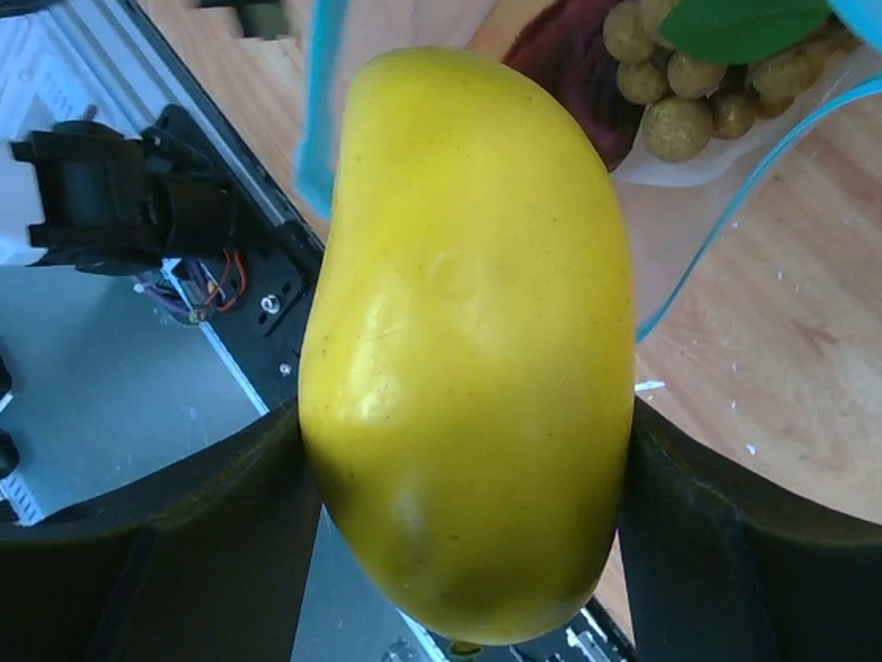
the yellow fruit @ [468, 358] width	6.1 centimetres
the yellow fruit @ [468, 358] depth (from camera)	9.9 centimetres
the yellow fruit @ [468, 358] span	10.9 centimetres
